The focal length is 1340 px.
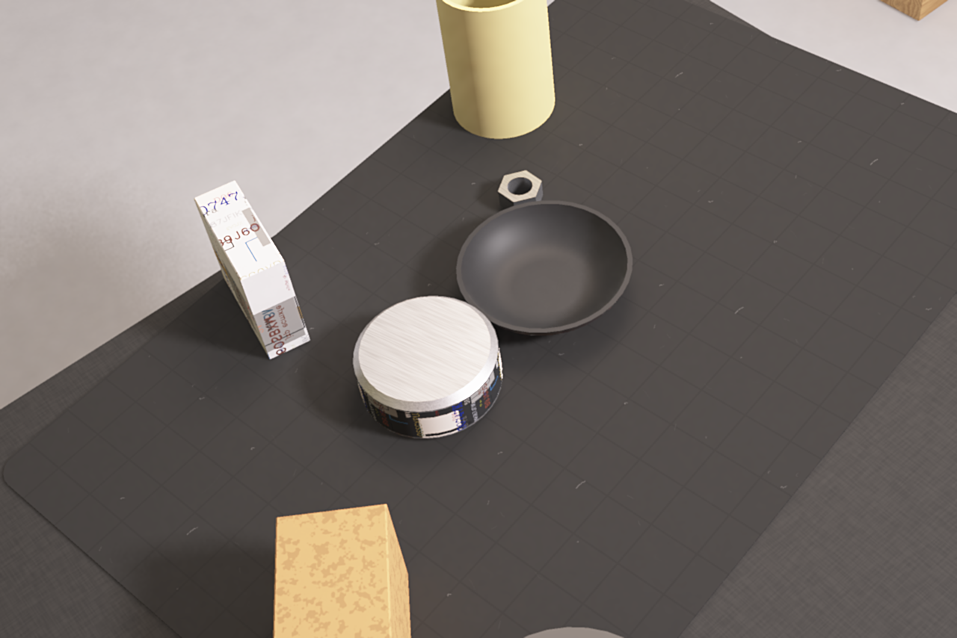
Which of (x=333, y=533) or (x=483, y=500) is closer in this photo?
(x=333, y=533)

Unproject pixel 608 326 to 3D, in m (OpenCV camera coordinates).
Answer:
(0.079, 0.005, 0.817)

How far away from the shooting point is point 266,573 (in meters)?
0.733

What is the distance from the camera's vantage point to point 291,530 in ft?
2.177

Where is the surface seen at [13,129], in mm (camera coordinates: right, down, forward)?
(-734, -299, 2114)

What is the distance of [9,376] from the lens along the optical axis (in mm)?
1790

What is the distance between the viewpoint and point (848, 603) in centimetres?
68.7

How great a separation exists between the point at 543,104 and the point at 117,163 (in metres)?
1.261

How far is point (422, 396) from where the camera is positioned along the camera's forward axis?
0.755 meters

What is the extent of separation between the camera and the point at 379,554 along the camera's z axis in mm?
649

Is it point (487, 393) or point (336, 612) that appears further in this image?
point (487, 393)

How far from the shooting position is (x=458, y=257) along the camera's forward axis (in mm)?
833

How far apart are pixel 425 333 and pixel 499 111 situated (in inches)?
8.03

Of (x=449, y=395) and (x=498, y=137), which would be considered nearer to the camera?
(x=449, y=395)

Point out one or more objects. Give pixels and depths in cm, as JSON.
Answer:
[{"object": "can", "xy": [428, 367], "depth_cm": 76.7}, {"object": "nut", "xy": [519, 185], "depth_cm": 89.4}]

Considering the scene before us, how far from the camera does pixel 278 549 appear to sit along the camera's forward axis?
65.7 cm

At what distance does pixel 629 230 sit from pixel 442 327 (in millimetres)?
156

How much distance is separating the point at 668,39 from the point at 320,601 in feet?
1.734
